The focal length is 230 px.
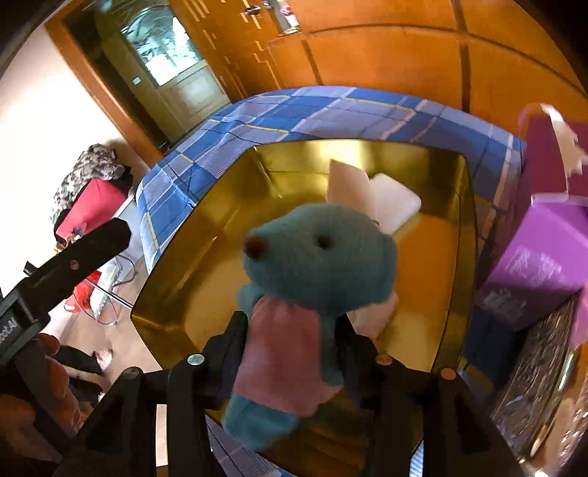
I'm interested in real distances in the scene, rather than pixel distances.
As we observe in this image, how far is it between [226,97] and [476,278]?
383.0 cm

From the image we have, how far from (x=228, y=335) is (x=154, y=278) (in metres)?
0.18

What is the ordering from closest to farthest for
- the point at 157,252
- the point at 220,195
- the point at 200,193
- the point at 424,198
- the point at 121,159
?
the point at 424,198 → the point at 220,195 → the point at 157,252 → the point at 200,193 → the point at 121,159

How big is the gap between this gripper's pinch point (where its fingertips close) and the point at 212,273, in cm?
15.7

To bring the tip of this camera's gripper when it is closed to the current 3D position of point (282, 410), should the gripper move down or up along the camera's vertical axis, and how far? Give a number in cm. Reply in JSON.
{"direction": "down", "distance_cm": 3.7}

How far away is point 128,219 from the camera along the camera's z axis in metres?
1.10

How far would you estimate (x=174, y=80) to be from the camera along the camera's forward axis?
2.13 m

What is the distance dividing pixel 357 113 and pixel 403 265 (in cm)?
30.1

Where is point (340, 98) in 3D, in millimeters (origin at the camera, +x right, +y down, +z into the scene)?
(109, -334, 386)

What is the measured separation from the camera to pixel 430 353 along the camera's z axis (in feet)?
0.43

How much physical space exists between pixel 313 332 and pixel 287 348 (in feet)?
0.04

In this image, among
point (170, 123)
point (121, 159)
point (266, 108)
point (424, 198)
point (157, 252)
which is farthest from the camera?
point (170, 123)

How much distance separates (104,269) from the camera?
0.94m

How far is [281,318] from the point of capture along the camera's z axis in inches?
3.90

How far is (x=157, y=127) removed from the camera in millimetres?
2385

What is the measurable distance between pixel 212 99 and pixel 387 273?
146.26 inches

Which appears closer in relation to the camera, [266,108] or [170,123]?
[266,108]

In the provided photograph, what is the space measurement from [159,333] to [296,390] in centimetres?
19.5

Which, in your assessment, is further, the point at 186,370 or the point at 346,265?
the point at 346,265

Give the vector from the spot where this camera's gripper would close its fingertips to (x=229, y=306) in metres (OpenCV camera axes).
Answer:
(-0.062, 0.016, 0.095)

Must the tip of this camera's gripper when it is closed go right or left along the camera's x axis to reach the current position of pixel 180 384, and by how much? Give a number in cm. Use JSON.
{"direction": "left", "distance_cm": 3.7}

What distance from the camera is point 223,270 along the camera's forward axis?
0.828ft

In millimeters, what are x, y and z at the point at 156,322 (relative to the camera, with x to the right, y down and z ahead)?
(-157, 79, 226)

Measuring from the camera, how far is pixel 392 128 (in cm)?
27.5

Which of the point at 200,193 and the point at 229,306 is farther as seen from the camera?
the point at 200,193

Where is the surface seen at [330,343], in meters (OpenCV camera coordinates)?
(0.019, 0.040, 0.097)

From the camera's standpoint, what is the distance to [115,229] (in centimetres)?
9.1
